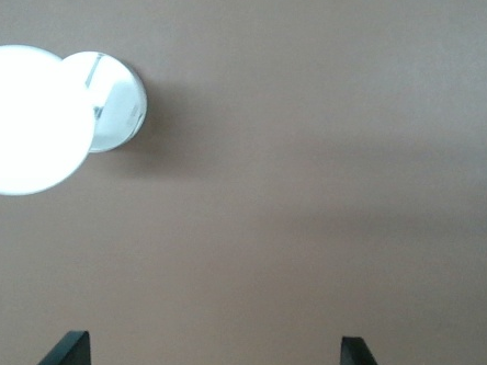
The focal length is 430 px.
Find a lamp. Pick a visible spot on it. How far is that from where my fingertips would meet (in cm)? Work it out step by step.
Where the fingertips would meet: pixel (215, 360), depth ≈ 16.4 cm
Lamp: pixel (23, 113), depth ≈ 33.0 cm
Forward = object depth − fingertip depth = 33.0 − 16.4 = 16.6 cm
Right of the fingertips ≈ -16.1 cm
Down from the fingertips ≈ -13.0 cm
Distance = √(forward² + right² + down²) = √(16.6² + (-16.1)² + (-13.0)²) = 26.5 cm
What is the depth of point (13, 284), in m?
0.598
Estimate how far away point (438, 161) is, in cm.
57.4
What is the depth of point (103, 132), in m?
0.519
